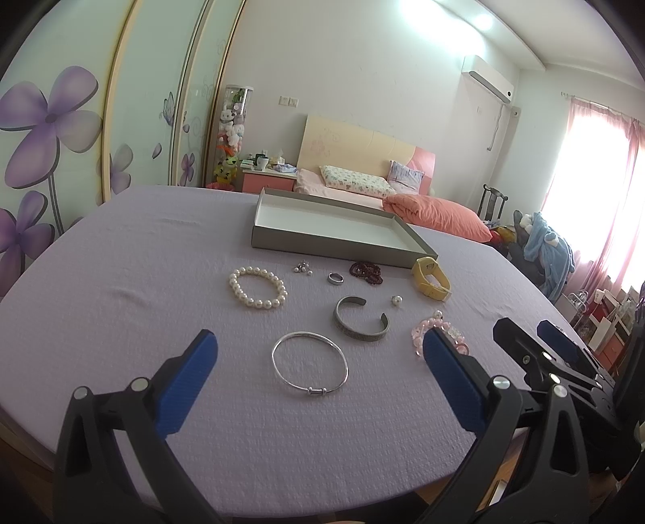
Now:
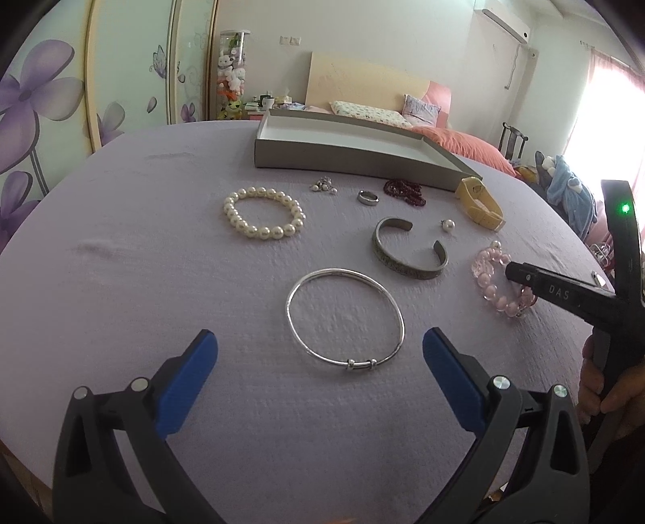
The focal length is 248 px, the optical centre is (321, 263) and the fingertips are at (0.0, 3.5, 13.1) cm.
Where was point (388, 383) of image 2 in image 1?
[333, 405]
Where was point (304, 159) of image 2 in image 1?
[289, 245]
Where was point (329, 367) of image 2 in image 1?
[296, 392]
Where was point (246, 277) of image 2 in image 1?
[246, 334]
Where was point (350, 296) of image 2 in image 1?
[313, 351]
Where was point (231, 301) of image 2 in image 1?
[236, 348]
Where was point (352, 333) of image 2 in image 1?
[312, 373]
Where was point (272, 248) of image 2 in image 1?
[263, 316]
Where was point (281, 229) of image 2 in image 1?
[270, 302]
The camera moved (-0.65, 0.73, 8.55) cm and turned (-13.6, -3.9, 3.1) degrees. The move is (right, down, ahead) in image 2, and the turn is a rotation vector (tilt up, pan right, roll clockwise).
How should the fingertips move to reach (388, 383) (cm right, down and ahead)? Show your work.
In image 1: (333, 405)
Lens distortion: too large to triangulate
Depth ≈ 11.6 cm
Right of the camera ≈ 3.5 cm
Down from the camera ≈ 6.4 cm
Offset = (right, down, depth) − fingertips = (3.5, 6.4, 11.6) − (0.0, 3.5, 13.1) = (3.5, 2.9, -1.5) cm
Between the fingers? no
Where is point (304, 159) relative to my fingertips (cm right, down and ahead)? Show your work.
In image 1: (289, 245)
Lens distortion: too large to triangulate
Depth ≈ 26.3 cm
Right of the camera ≈ -1.9 cm
Down from the camera ≈ -11.7 cm
Offset = (right, down, depth) − fingertips = (-1.9, -11.7, 26.3) − (0.0, 3.5, 13.1) = (-1.9, -15.2, 13.2) cm
Between the fingers? no
